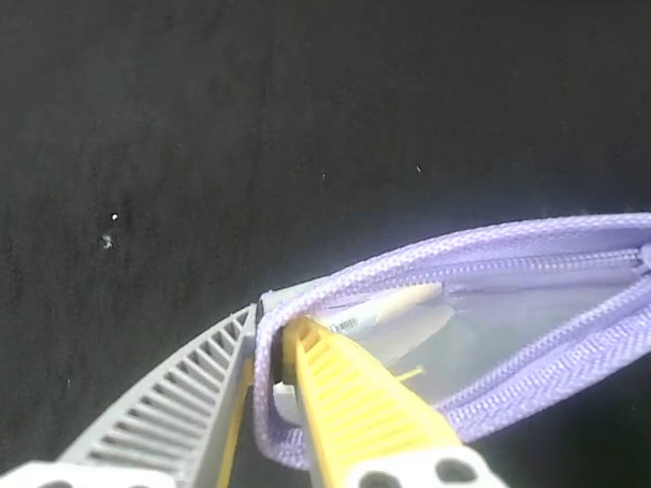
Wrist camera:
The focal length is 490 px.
Operator: does the spot at pixel (70, 303) sit closer to the lens than the spot at pixel (28, 28) does
Reply YES or NO.
Robot: YES
Operator: 62 centimetres — is the spot at pixel (84, 420) closer than that to the camera? Reply YES or NO.
Robot: YES
Operator: Depth to the spot at pixel (109, 43), please.
Robot: 35.7 centimetres
Operator: the spot at pixel (268, 131) further than 15 centimetres from cam
Reply YES or NO.
Robot: YES
Operator: In this picture, how far from the camera is the spot at pixel (530, 210)?
Robot: 31.1 centimetres
